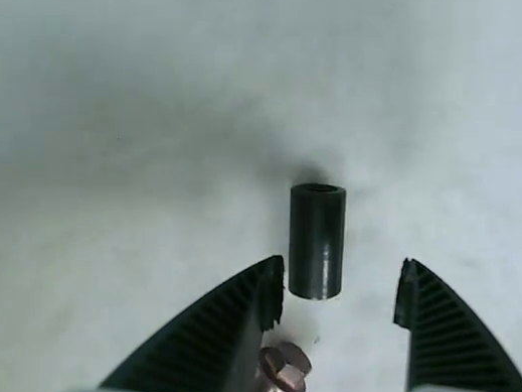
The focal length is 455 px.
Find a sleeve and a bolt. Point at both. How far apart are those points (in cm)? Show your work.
Sleeve: pixel (316, 241), depth: about 14.4 cm
Bolt: pixel (283, 371), depth: about 15.8 cm
Difference across the image: about 4.7 cm
Depth difference = 15.8 - 14.4 = 1.4 cm
Distance = sqrt(difference across the image^2 + depth difference^2) = sqrt(4.7^2 + 1.4^2) = 4.9 cm
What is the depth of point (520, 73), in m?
0.167
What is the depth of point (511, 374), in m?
0.085
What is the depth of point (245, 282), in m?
0.115
